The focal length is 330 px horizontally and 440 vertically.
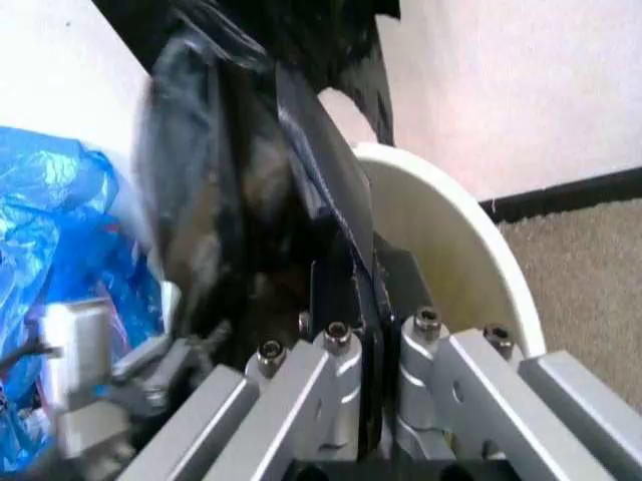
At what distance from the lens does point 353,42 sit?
0.365m

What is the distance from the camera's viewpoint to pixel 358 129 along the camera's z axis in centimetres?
48.9

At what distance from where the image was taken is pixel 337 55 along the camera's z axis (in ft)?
1.289

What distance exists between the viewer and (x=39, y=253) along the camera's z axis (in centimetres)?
53.3

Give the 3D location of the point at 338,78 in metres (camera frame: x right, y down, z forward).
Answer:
(0.026, -0.164, 0.426)

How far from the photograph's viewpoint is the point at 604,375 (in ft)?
1.476

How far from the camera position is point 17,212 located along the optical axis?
53.4 cm

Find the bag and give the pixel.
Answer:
(321, 189)

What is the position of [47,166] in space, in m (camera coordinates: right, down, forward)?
(-0.469, -0.101, 0.553)

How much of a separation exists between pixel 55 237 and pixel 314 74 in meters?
0.478

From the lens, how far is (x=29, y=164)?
0.551 metres

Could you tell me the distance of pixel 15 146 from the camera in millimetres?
552
